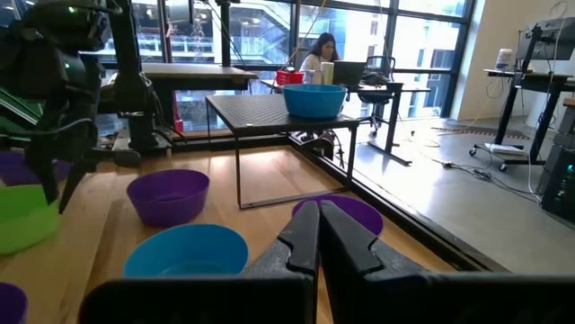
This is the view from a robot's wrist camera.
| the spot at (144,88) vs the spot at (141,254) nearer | the spot at (141,254) |
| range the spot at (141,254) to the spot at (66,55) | 250 mm |
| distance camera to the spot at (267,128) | 441 mm |
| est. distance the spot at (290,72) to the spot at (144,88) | 1904 mm |
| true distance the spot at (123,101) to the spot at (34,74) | 329 mm |
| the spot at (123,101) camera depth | 617 mm |
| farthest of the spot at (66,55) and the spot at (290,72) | the spot at (290,72) |
